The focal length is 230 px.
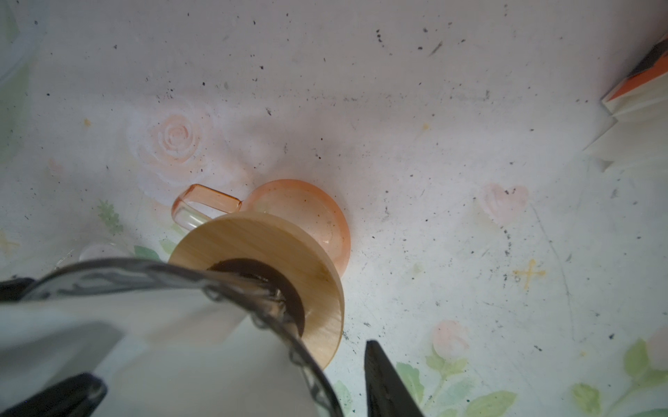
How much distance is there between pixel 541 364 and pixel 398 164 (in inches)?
9.02

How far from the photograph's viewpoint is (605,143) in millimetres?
173

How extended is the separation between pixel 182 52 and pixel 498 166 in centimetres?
27.0

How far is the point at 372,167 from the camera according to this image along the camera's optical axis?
0.646ft

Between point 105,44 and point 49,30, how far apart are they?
5.0 cm

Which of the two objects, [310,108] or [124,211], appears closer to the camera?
[310,108]

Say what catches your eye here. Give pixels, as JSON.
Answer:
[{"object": "orange glass mug", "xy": [310, 206]}]

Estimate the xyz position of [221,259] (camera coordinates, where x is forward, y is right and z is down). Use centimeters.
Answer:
(11.7, -5.3, 1.8)

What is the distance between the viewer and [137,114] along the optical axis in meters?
0.208

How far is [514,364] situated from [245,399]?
26.8 centimetres

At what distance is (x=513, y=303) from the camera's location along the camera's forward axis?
0.213 meters

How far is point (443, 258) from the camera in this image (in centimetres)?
21.0

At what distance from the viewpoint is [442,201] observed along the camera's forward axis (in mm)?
198

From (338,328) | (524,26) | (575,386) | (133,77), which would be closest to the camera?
(338,328)

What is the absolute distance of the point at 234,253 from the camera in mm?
115

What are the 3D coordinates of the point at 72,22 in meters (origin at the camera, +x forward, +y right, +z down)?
(0.195, -0.211, -0.155)

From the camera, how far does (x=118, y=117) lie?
0.210 meters

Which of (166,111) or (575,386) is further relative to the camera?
(575,386)
